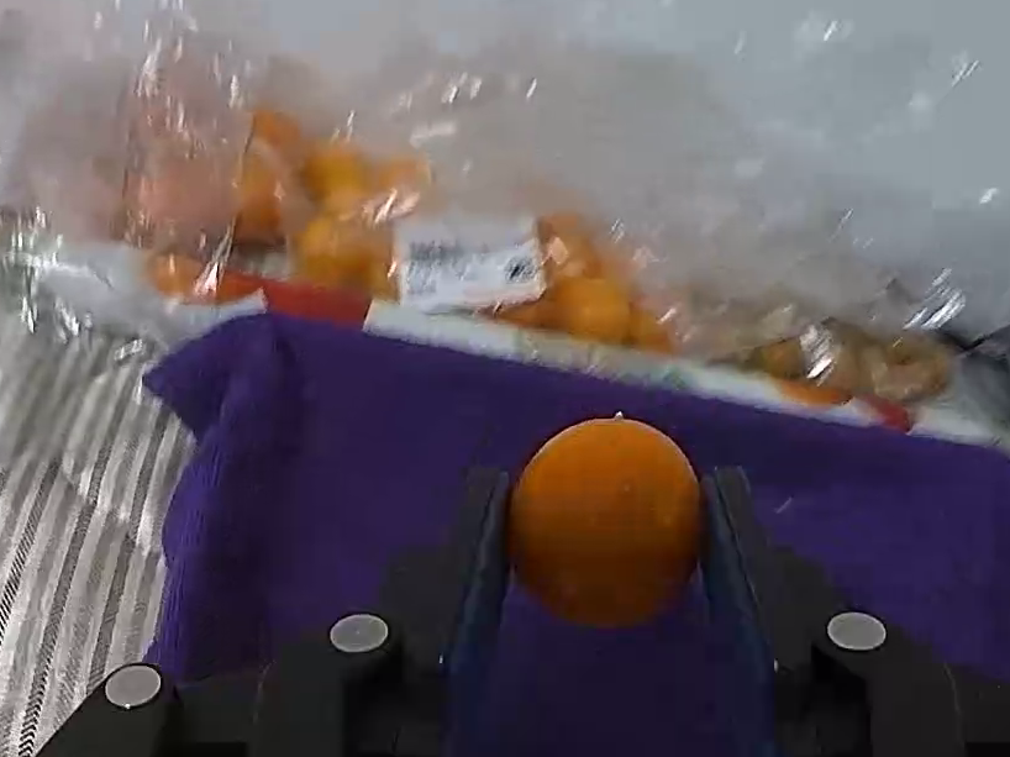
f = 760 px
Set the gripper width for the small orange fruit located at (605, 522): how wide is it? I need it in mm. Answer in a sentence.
Edge to edge, the small orange fruit located at (605, 522) spans 29 millimetres.
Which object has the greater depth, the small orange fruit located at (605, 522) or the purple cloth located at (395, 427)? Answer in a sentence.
Out of the small orange fruit located at (605, 522) and the purple cloth located at (395, 427), the one further from the camera is the purple cloth.
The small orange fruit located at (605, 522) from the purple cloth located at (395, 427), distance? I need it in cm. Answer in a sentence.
As the crow flies, the small orange fruit located at (605, 522) to the purple cloth located at (395, 427) is 14.6 centimetres.
